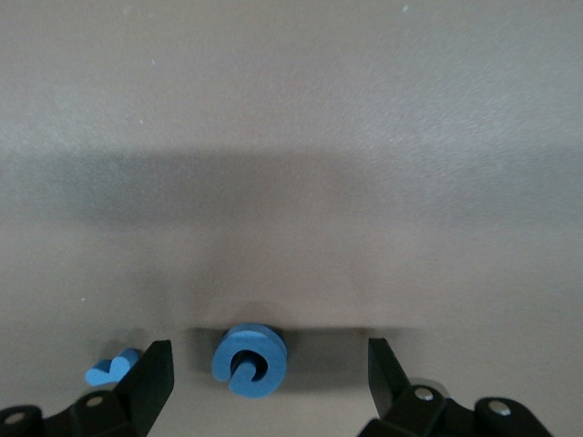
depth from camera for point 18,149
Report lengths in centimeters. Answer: Somewhere near 14.7 cm.
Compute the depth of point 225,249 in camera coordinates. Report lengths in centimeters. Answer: Depth: 15.0 cm.
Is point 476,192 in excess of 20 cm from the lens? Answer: nope
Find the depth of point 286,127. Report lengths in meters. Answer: Close to 0.141 m.
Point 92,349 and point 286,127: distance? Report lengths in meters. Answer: Straight line: 0.133 m.
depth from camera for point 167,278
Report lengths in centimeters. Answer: Around 15.3 cm.
